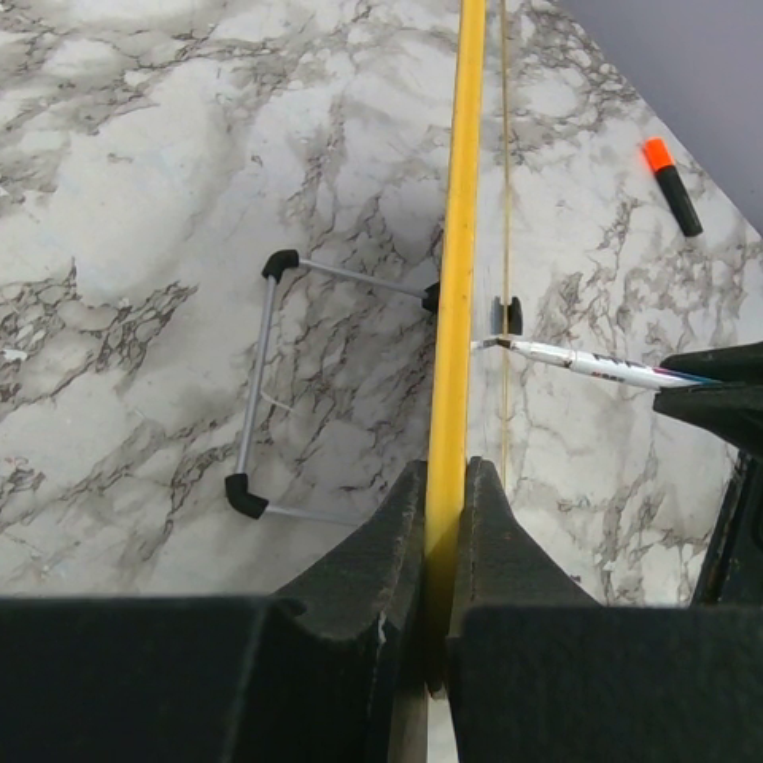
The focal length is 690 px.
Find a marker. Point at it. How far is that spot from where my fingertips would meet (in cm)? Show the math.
Where the fingertips would meet: pixel (449, 477), depth ≈ 14.9 cm
Marker: pixel (657, 151), depth ≈ 69.3 cm
Forward = object depth - fingertip depth = 69.3 - 14.9 = 54.4 cm
Right of the fingertips ≈ 18.3 cm
Down from the fingertips ≈ -25.9 cm
Distance = sqrt(forward^2 + right^2 + down^2) = sqrt(54.4^2 + 18.3^2 + (-25.9)^2) = 63.0 cm
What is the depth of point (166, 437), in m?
0.329
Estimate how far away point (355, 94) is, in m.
0.493
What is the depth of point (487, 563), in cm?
8.8
